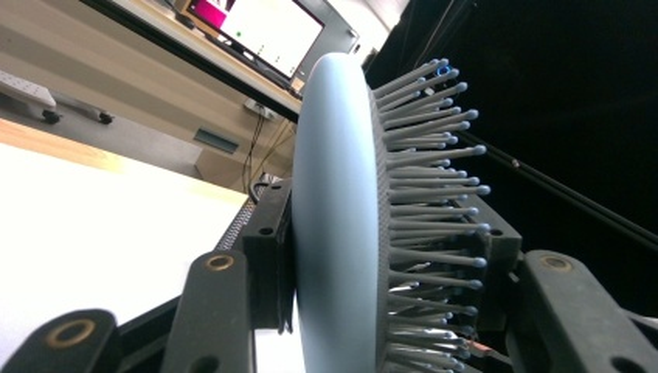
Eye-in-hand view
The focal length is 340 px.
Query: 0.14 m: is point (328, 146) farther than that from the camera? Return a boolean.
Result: False
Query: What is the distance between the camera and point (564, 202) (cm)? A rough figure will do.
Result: About 111 cm from the camera.
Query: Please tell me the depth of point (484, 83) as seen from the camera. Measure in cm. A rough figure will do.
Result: Looks like 143 cm.
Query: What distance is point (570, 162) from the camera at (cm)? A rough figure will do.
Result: It's roughly 114 cm from the lens.
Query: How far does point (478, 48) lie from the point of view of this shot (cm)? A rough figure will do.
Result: Estimated at 147 cm.
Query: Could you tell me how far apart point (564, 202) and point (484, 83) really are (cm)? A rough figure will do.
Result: About 60 cm.
